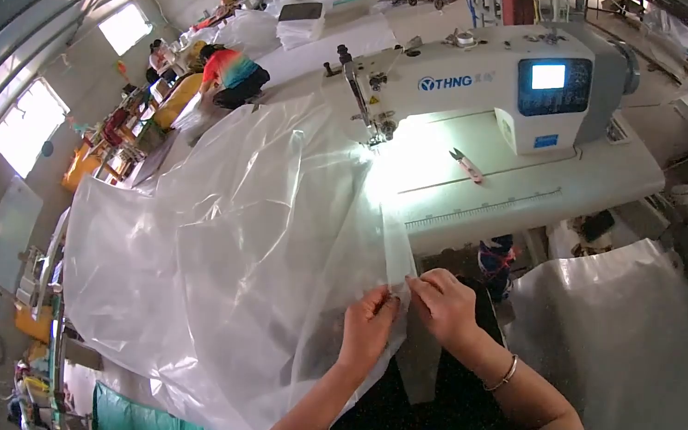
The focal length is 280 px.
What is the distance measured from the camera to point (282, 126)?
69.0 cm

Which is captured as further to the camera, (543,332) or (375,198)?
(543,332)

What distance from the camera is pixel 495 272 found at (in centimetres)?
56.7

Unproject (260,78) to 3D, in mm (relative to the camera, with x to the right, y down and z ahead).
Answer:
(-763, -1203, 2242)

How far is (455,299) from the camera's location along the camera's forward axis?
1.020 feet

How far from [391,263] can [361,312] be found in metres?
0.097

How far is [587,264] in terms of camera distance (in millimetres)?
552

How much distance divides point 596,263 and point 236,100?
8.853ft

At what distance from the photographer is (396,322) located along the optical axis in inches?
14.21

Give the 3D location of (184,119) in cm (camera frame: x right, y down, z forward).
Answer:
(-151.7, -88.6, 226.2)

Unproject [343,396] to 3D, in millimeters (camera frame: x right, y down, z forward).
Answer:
(-5, 226, 303)

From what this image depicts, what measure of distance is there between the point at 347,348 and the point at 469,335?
0.156 m

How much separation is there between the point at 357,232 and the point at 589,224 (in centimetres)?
88.8

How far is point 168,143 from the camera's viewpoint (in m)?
2.077

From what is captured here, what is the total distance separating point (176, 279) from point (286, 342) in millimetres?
242

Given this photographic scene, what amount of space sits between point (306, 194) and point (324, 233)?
92 millimetres

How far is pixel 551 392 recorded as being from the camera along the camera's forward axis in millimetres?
251

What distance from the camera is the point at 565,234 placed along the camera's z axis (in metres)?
0.787

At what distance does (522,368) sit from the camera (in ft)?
0.944
